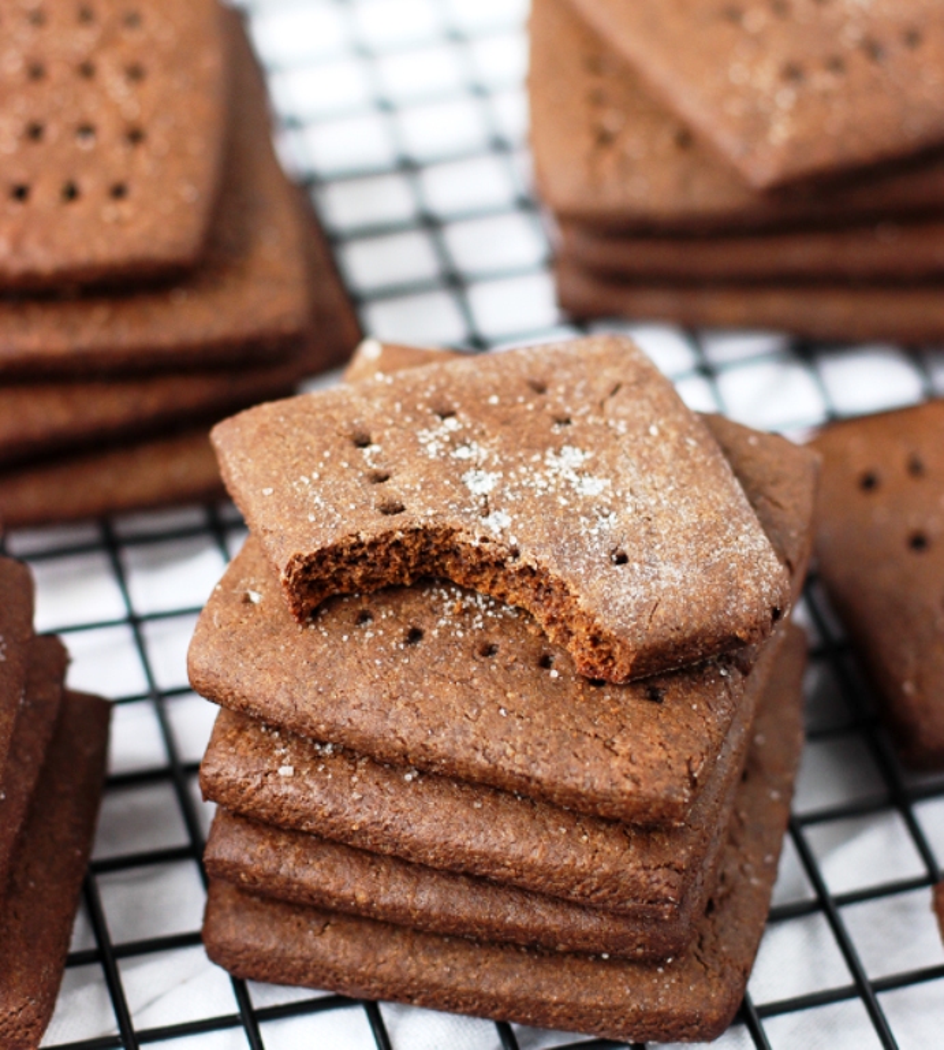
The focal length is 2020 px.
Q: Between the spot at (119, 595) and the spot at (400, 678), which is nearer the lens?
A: the spot at (400, 678)
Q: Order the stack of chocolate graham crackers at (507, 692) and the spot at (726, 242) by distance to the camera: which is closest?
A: the stack of chocolate graham crackers at (507, 692)
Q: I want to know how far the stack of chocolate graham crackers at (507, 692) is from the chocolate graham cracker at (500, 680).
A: around 0.2 cm
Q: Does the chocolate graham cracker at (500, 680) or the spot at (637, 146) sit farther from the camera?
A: the spot at (637, 146)
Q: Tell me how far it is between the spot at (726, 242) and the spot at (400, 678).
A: around 12.0 cm
